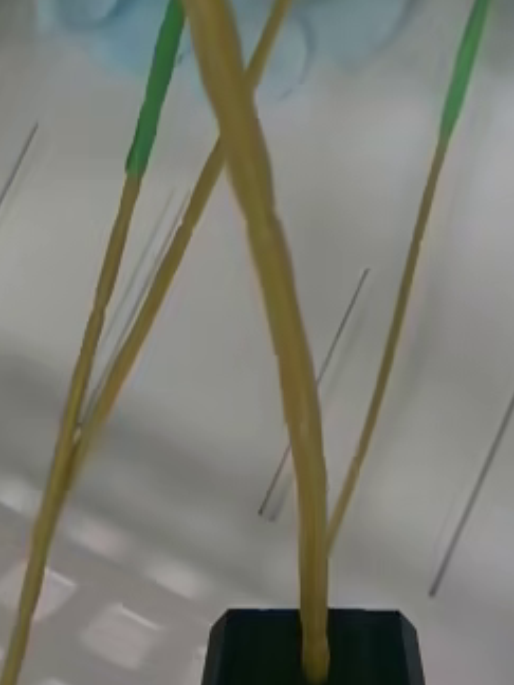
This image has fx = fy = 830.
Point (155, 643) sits 22.1 cm from the camera.
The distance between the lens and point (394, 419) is 23.2 cm.
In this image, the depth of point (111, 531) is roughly 24.1 cm.
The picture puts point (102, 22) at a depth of 23.1 cm.
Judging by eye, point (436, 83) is 22.8 cm from the camera.
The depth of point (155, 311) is 23.9 cm.
